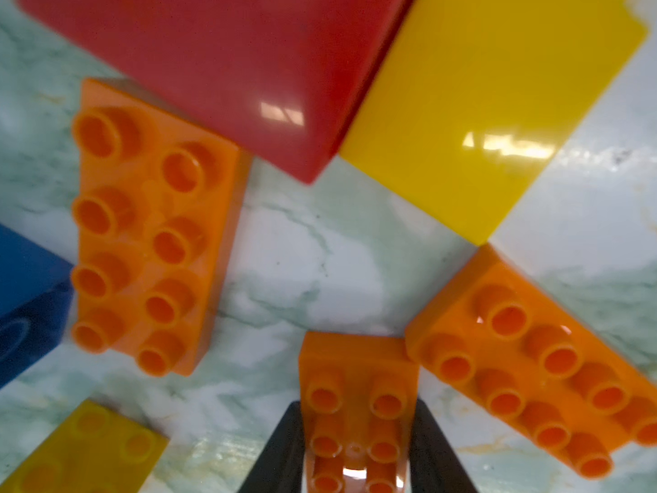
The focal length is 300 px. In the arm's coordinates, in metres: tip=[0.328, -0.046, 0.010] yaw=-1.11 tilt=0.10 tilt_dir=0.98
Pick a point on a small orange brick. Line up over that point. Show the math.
Small orange brick: at (355, 436)
Where the gripper would land: (350, 416)
Gap right in the picture ≈ 0.002 m
Gap up in the picture ≈ 0.004 m
Picture right, in the arm's axes = (cos(yaw), sin(yaw)) = (cos(-1.11), sin(-1.11)) = (0.445, -0.896)
Picture up, in the arm's axes = (-sin(yaw), cos(yaw)) = (0.896, 0.445)
Move = gap right * picture right + gap up * picture up = 0.002 * (0.445, -0.896) + 0.004 * (0.896, 0.445) = (0.004, 0.000) m
Target = tip + move = (0.328, -0.046) + (0.004, 0.000) = (0.332, -0.046) m
Length of the move = sqrt(0.004^2 + 0.000^2) = 0.004 m
Lined up already (within 0.02 m)? 0.004 < 0.02, so yes
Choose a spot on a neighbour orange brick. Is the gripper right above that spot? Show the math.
Neighbour orange brick: at (537, 366)
Where the gripper would land: (350, 416)
Gap right in the picture ≈ 0.044 m
Gap up in the picture ≈ 0.031 m
Picture right, in the arm's axes = (cos(yaw), sin(yaw)) = (cos(-1.11), sin(-1.11)) = (0.445, -0.896)
Picture up, in the arm's axes = (-sin(yaw), cos(yaw)) = (0.896, 0.445)
Move = gap right * picture right + gap up * picture up = 0.044 * (0.445, -0.896) + 0.031 * (0.896, 0.445) = (0.047, -0.026) m
Target = tip + move = (0.328, -0.046) + (0.047, -0.026) = (0.375, -0.072) m
Length of the move = sqrt(0.047^2 + (-0.026)^2) = 0.054 m
Lined up (within 0.02 m)? 0.054 >= 0.02, so no
